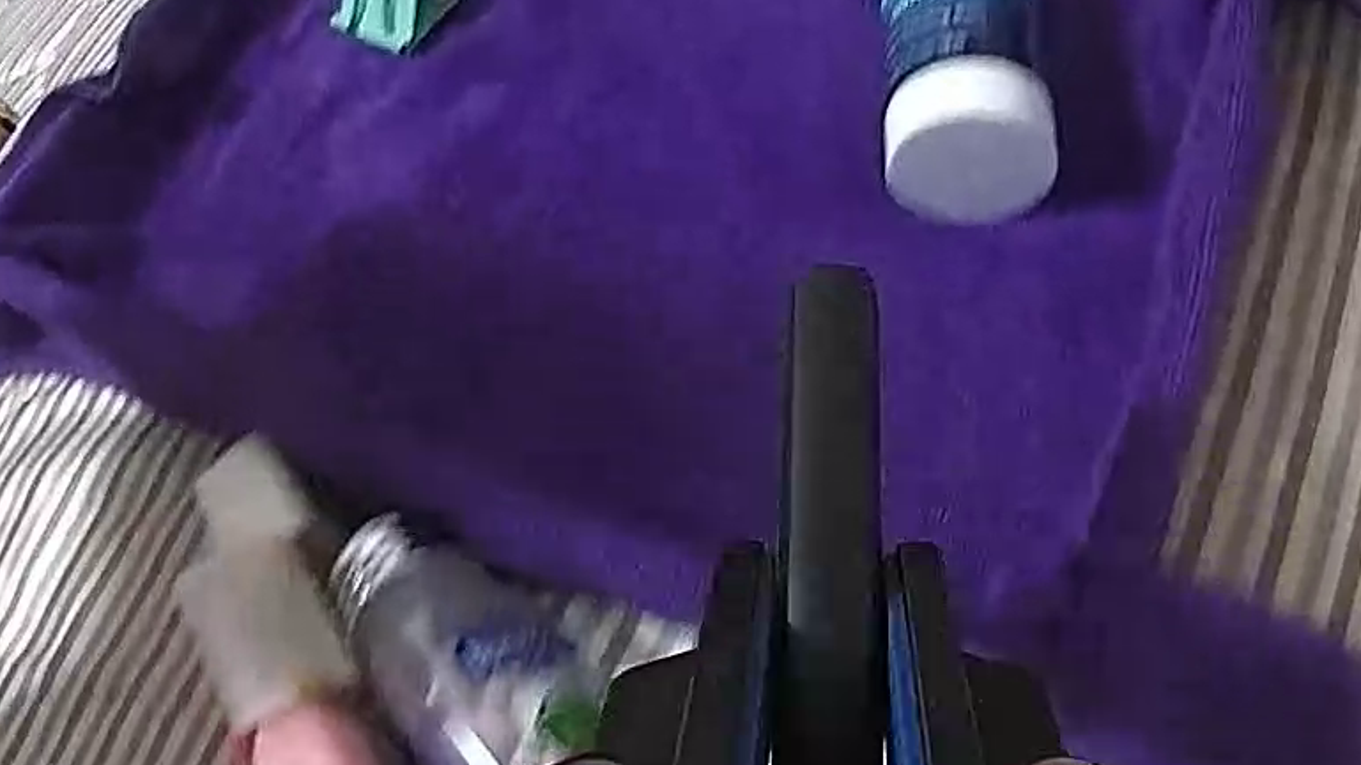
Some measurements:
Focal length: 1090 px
To bring the white cap seen at (967, 126) to the middle of the view, should the image content be dragged left or right? Answer in JSON.
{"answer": "left"}
Placing a thin print of this photo face down on a lightbox and looking down through the paper, which side would the white cap seen at (967, 126) appear on: right or left? Answer in JSON.
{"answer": "left"}
